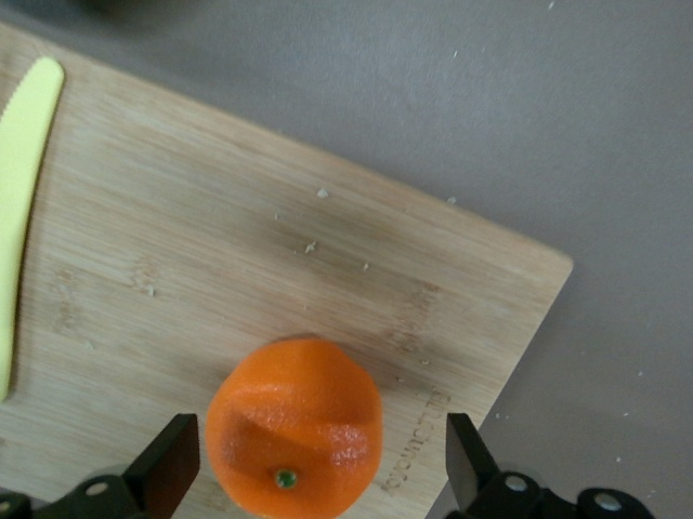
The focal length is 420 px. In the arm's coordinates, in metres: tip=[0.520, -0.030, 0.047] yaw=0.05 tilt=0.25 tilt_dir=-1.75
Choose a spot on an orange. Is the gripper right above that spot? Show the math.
Orange: pixel (295, 431)
Going straight down, the gripper lands at: (323, 422)
Gap right in the image: about -0.009 m
Gap up in the image: about 0.005 m, after correcting for the viewing angle (in raw pixels, the point is below the landing spot)
Image right, in the arm's axes = (cos(yaw), sin(yaw)) = (cos(0.05), sin(0.05)) = (0.999, 0.050)
Image up, in the arm's axes = (-sin(yaw), cos(yaw)) = (-0.050, 0.999)
Move = gap right * image right + gap up * image up = -0.009 * (0.999, 0.050) + 0.005 * (-0.050, 0.999) = (-0.009, 0.005) m
New position = tip + move = (0.520, -0.030) + (-0.009, 0.005) = (0.511, -0.025) m
Length of the move = sqrt((-0.009)^2 + 0.005^2) = 0.010 m
Lined up (within 0.02 m)? 0.010 < 0.02, so yes
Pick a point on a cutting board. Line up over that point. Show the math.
Cutting board: pixel (198, 237)
Going straight down, the gripper lands at: (323, 422)
Gap right in the image: about -0.058 m
Gap up in the image: about 0.064 m
Image right, in the arm's axes = (cos(yaw), sin(yaw)) = (cos(0.05), sin(0.05)) = (0.999, 0.050)
Image up, in the arm's axes = (-sin(yaw), cos(yaw)) = (-0.050, 0.999)
Move = gap right * image right + gap up * image up = -0.058 * (0.999, 0.050) + 0.064 * (-0.050, 0.999) = (-0.061, 0.061) m
New position = tip + move = (0.520, -0.030) + (-0.061, 0.061) = (0.459, 0.031) m
Length of the move = sqrt((-0.061)^2 + 0.061^2) = 0.086 m
Lined up before moving (within 0.02 m)? 0.086 >= 0.02, so no
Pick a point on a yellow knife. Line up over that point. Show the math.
Yellow knife: pixel (27, 116)
Going straight down, the gripper lands at: (323, 422)
Gap right in the image: about -0.122 m
Gap up in the image: about 0.116 m
Image right, in the arm's axes = (cos(yaw), sin(yaw)) = (cos(0.05), sin(0.05)) = (0.999, 0.050)
Image up, in the arm's axes = (-sin(yaw), cos(yaw)) = (-0.050, 0.999)
Move = gap right * image right + gap up * image up = -0.122 * (0.999, 0.050) + 0.116 * (-0.050, 0.999) = (-0.128, 0.110) m
New position = tip + move = (0.520, -0.030) + (-0.128, 0.110) = (0.392, 0.080) m
Length of the move = sqrt((-0.128)^2 + 0.110^2) = 0.169 m
Lined up before moving (within 0.02 m)? 0.169 >= 0.02, so no
